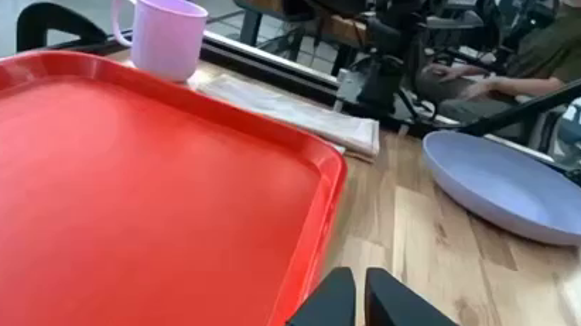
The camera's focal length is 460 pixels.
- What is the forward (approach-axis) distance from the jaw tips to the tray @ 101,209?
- 22.3 cm.
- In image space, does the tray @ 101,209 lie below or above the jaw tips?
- Above.
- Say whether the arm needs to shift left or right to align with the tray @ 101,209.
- Left.
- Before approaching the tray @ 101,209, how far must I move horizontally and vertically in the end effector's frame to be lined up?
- Left: 17.5 cm, down: 5.8 cm.
